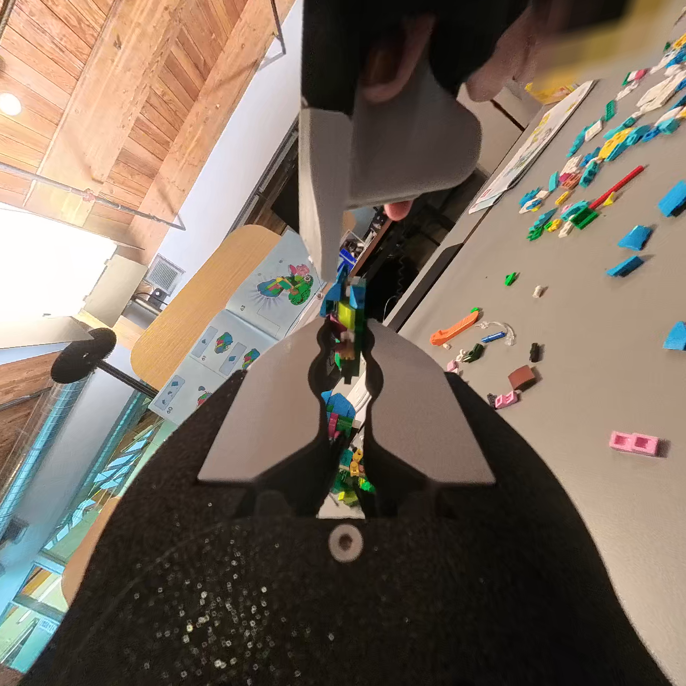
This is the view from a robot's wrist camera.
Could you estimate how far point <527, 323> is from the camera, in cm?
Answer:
25
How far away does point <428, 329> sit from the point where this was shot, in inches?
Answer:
17
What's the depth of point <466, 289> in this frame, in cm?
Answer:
41
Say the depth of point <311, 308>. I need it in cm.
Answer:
48
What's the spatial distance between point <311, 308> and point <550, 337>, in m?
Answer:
0.34
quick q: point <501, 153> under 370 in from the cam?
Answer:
Yes.
